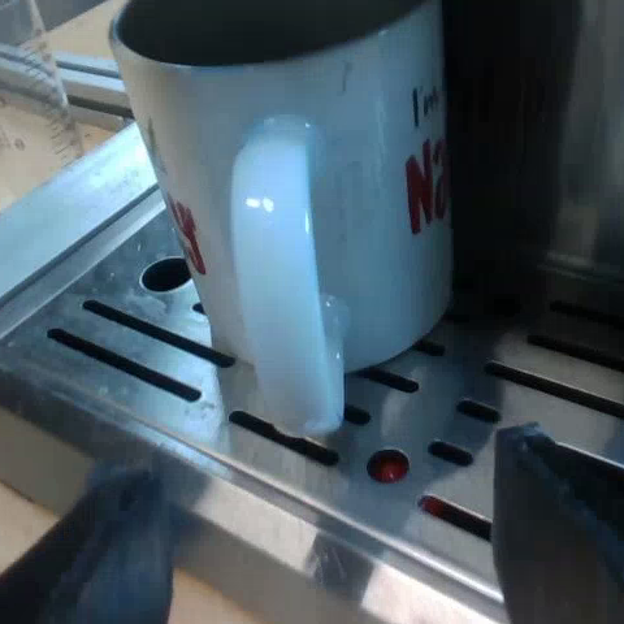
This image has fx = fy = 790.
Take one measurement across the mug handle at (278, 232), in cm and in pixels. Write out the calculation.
True size: about 7.0 cm
Endpoints: (261, 123), (312, 434)
Apparent size = sqrt((312 - 261)^2 + (434 - 123)^2) = 315 px
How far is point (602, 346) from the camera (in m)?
0.22
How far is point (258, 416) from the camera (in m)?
0.22
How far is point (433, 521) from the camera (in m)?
0.19
